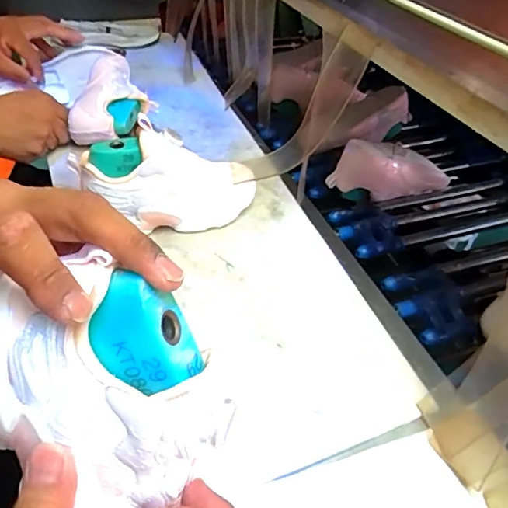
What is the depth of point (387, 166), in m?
0.651
